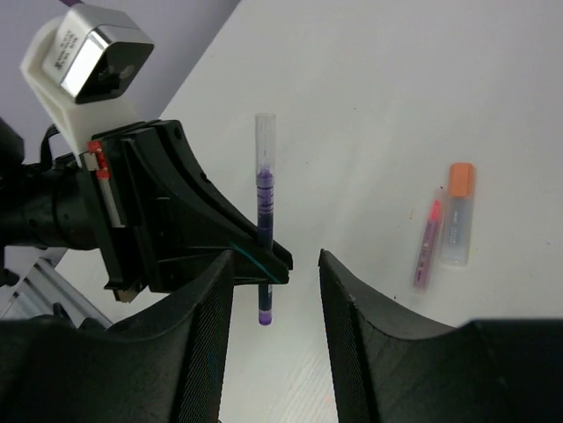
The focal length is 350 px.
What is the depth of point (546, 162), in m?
0.357
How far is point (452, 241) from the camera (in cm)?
34.8
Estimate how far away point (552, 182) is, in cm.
34.7
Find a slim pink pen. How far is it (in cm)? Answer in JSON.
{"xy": [427, 248], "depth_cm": 35.9}
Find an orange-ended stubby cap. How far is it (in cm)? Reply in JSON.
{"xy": [461, 180], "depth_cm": 37.0}
